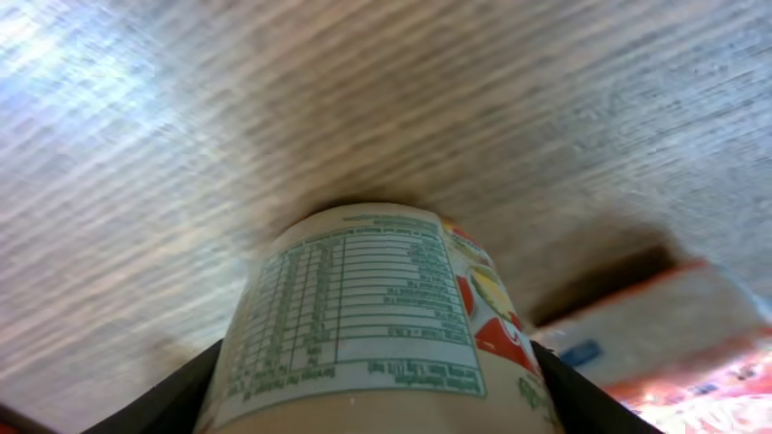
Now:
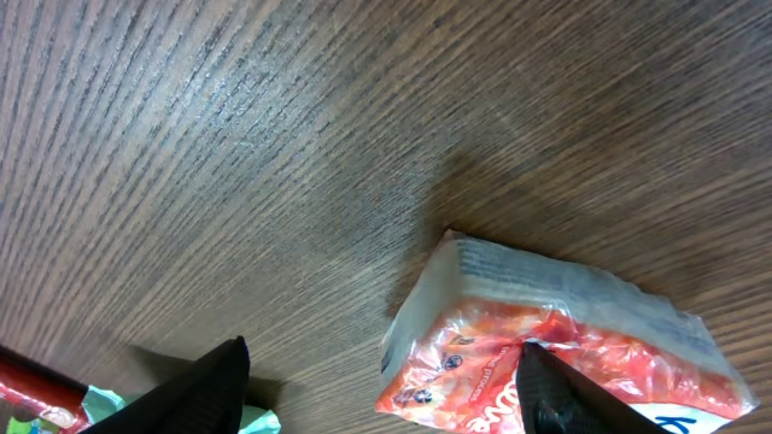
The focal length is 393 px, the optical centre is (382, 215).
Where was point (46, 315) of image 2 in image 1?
[63, 312]
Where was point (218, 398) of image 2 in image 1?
on the gripper
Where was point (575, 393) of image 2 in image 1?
on the gripper
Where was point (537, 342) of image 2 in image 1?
moved
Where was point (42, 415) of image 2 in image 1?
out of view
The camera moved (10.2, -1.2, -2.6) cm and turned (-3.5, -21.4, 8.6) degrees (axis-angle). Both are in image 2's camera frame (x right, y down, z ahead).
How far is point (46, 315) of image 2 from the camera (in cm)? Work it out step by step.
Same point in image 1: (63, 312)
Lens distortion: small
With the camera's turn undone = (63, 312) rotated by (3.5, 21.4, -8.6) degrees = (271, 300)
Disparity in x = 271 − 46 = 225 px
Pixels from centre = 271 − 382 = -111 px
Depth = (focal length × move right − pixels from centre × move ahead) ÷ disparity = (393 × 10.2 − (-111) × (-2.6)) ÷ 225 = (4008.6 − 288.6) ÷ 225 = 3720 ÷ 225 = 16.5 cm
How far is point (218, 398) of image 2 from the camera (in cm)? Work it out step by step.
Same point in image 1: it moves with the camera, so can't triangulate
Depth by eye ≈ 7.9 cm
